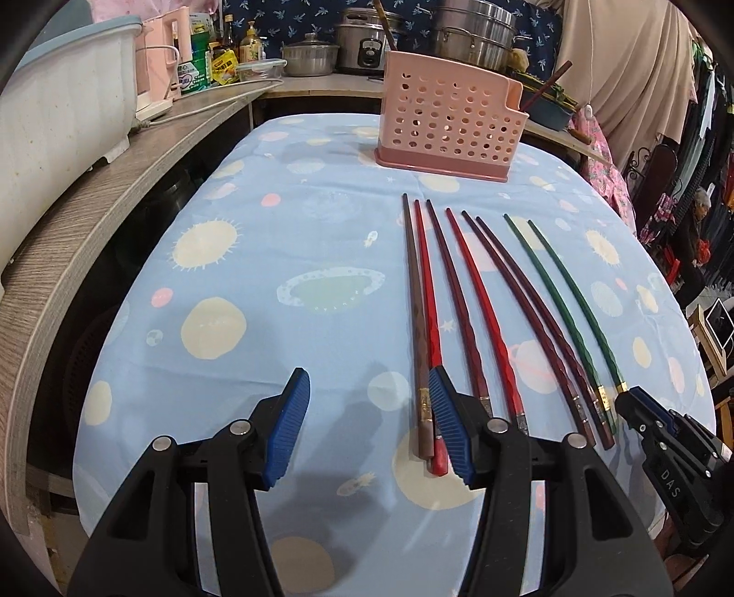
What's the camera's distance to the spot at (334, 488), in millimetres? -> 114 millimetres, roughly.
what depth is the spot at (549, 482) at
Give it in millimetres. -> About 58 millimetres from the camera.
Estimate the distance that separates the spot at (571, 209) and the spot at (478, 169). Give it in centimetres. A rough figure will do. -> approx 16 centimetres
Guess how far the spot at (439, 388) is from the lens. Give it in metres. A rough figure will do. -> Depth: 0.10 metres.
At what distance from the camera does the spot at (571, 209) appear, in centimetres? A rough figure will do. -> The depth is 32 centimetres.
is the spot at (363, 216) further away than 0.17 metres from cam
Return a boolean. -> True
